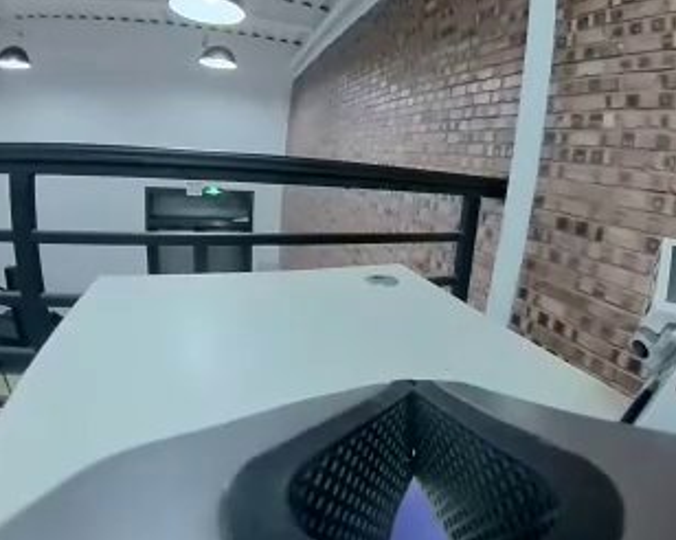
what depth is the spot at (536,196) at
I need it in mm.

1048 millimetres.

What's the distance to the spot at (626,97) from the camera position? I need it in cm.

66.7 centimetres.

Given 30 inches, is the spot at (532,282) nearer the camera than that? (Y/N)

N.

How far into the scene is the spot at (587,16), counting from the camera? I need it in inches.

28.3 inches.

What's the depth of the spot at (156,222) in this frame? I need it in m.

5.986 metres.

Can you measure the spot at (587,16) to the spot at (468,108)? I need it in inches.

27.2 inches.

